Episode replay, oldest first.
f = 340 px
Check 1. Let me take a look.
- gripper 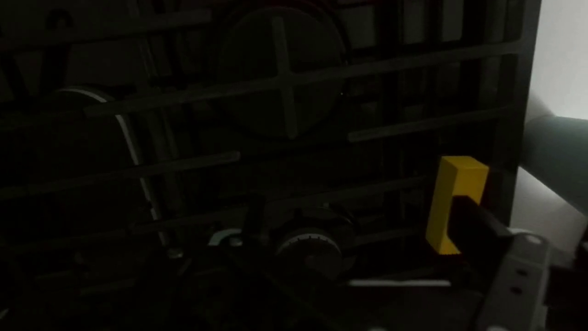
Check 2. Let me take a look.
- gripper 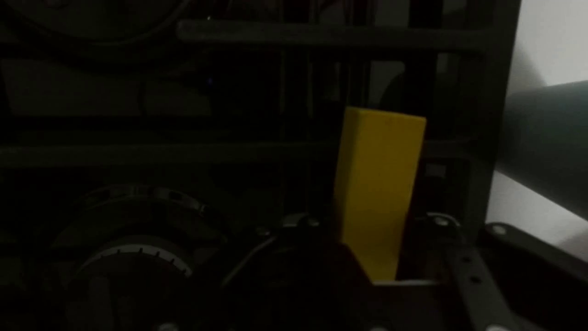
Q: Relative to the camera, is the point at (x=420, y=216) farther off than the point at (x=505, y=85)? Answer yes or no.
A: no
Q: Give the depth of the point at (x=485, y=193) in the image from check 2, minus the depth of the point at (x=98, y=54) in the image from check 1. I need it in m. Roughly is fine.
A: -0.09m
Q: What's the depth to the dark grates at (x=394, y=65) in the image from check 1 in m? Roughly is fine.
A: 0.25m
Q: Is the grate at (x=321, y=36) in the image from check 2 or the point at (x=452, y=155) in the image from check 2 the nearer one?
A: the grate at (x=321, y=36) in the image from check 2
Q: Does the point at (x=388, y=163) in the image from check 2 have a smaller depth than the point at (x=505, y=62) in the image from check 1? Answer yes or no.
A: yes
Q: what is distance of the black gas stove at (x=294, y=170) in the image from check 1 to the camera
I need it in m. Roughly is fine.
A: 0.33m
